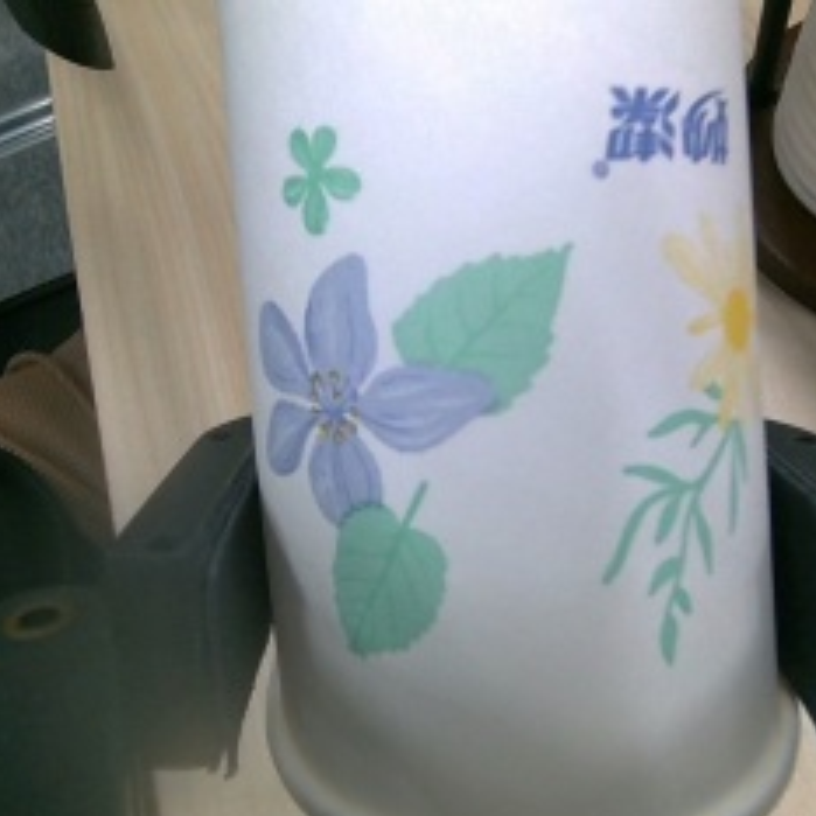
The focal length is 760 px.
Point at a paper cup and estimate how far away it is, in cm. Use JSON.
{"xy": [492, 162], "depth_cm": 5.4}
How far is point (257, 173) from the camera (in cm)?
6.2
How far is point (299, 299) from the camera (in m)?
0.060
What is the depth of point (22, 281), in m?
1.068
